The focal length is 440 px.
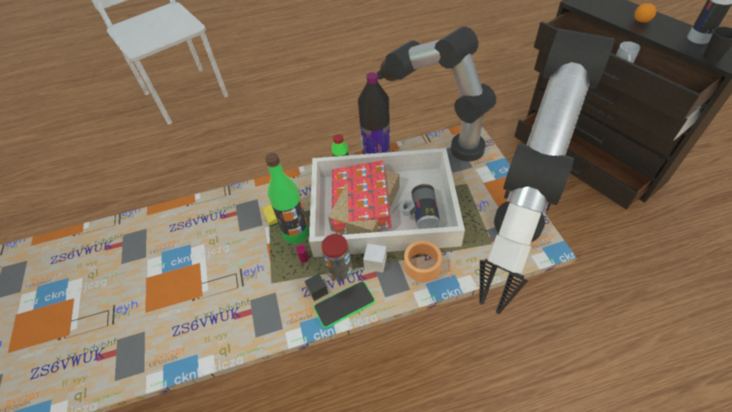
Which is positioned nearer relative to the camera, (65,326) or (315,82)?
(65,326)

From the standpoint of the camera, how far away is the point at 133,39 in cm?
238.5

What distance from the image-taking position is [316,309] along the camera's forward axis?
108.5 cm

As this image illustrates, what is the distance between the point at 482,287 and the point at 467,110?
1.738 feet

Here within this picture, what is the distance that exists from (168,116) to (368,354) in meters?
1.856

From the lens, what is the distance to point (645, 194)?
2043mm

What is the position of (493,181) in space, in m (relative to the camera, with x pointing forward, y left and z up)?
(1.315, -0.383, 0.072)

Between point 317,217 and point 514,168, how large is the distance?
0.569 meters

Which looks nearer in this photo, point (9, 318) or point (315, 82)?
point (9, 318)

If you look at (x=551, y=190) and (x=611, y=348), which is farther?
(x=611, y=348)

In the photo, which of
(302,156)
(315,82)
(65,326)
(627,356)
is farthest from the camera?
(315,82)

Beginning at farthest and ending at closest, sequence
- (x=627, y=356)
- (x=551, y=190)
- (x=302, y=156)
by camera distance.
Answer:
(x=302, y=156) > (x=627, y=356) > (x=551, y=190)

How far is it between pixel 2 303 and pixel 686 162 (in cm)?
282.4

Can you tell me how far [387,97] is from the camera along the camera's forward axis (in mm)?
1213

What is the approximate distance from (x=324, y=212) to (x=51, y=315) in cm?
75.4

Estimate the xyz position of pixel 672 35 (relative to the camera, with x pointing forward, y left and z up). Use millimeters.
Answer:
(1681, -1176, 653)

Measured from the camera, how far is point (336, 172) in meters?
1.288

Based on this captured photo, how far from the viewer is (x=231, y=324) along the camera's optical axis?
108.4 cm

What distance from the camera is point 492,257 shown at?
916 mm

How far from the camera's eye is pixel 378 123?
1236 millimetres

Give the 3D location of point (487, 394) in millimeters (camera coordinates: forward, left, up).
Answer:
(1590, -440, -682)

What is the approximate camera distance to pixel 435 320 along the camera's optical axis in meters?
1.776

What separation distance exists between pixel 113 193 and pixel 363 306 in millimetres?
1843
